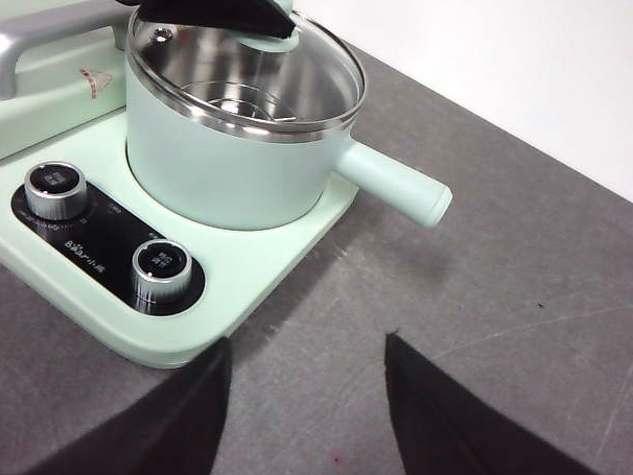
### how far do I still have to push forward to be even with the steel rack at (237, 99)
No need to be exact. Use a full sentence.
Moving straight along its axis, the tool tip reaches the level of the steel rack at (237, 99) after 11 inches.

### How far across, left or right, is the steel rack at (237, 99) from the jaws? No need to be exact. Use a full sentence.
For the fingers to line up with the steel rack at (237, 99), the hand should shift 2 inches left.

### In the robot's wrist image, does the tool tip move up or down to aim at the steel rack at (237, 99)? Use a full sentence.
To line up on the steel rack at (237, 99), the camera view shows the gripper should go up.

